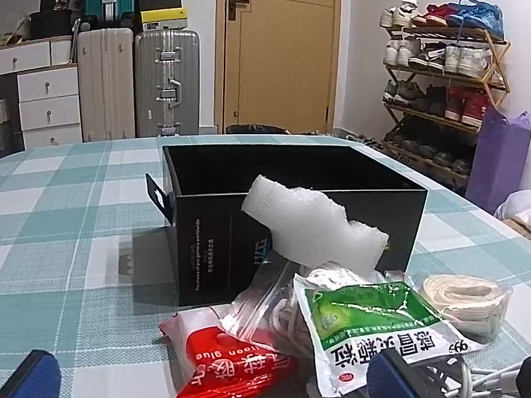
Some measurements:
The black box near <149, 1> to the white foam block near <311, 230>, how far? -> Taking depth into account, the black box near <149, 1> and the white foam block near <311, 230> are 80 inches apart.
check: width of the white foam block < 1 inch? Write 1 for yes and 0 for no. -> 0
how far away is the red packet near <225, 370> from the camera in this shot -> From the lens, the red packet near <225, 370> is about 6 inches away.
